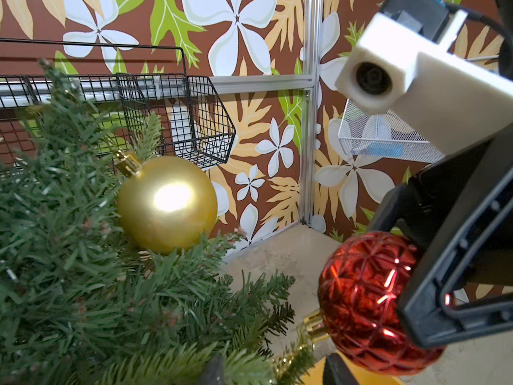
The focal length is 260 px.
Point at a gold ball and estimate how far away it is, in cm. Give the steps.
Pixel: (167, 204)
Edge pixels: (129, 236), (205, 175)
Apparent size = √((205 - 129)² + (236 - 175)²) = 97 px
Actual size ≈ 5.2 cm
Distance from the camera = focal length · actual size / apparent size = 260 · 5.2 / 97 = 13.9 cm
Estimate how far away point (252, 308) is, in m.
0.178
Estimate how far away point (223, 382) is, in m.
0.092
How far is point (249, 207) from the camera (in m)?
0.726
